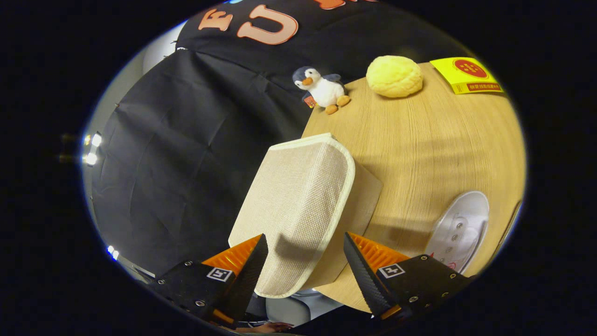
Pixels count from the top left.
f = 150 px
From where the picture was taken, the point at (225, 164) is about 29.5 in away.
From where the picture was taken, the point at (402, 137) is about 11.5 in away.
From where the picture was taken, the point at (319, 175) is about 6.5 in away.
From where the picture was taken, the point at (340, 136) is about 18.2 in away.
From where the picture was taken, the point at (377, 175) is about 12.5 in away.
